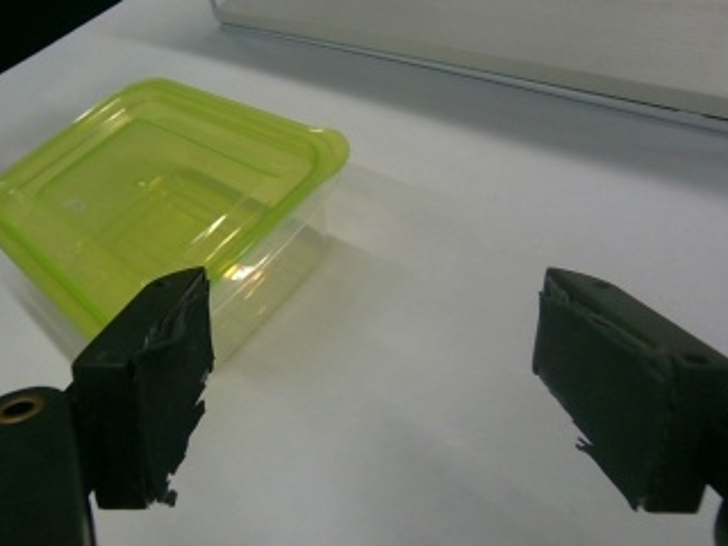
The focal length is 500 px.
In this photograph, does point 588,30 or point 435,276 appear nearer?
point 435,276

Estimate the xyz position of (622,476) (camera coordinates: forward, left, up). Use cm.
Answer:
(7.8, -3.9, -3.1)

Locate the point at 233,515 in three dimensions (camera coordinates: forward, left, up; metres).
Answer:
(0.159, 0.043, -0.079)

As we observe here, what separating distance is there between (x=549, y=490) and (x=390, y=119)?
198 millimetres

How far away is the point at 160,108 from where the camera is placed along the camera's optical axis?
237 mm

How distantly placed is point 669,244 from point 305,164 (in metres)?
0.138

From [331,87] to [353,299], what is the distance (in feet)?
0.529

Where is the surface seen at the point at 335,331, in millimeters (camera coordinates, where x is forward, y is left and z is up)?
(195, 11, -23)

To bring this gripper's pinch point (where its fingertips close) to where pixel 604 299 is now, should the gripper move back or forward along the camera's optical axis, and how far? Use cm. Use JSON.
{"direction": "back", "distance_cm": 2.7}

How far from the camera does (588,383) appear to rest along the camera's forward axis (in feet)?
0.277

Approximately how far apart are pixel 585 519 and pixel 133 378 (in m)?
0.132

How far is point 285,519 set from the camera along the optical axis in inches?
6.11

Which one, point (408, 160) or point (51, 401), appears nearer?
point (51, 401)

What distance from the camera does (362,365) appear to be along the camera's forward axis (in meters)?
0.184

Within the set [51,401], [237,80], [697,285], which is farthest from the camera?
[237,80]

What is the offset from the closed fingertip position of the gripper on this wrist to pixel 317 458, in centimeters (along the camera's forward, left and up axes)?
(5.3, 1.7, -5.6)

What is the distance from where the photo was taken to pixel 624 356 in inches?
2.98

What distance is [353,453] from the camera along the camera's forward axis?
16.5 centimetres

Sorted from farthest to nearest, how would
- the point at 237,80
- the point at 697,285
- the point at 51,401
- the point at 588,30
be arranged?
the point at 237,80 > the point at 588,30 > the point at 697,285 > the point at 51,401

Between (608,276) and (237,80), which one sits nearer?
(608,276)

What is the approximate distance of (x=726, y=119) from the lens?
215mm

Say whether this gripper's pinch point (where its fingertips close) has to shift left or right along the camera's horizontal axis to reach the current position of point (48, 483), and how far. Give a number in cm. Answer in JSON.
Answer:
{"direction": "left", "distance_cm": 3.5}

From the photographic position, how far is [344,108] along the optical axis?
288 mm

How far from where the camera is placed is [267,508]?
0.158m

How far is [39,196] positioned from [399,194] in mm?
167

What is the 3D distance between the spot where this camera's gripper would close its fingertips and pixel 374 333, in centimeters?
8.0

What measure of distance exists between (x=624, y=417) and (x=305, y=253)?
162 mm
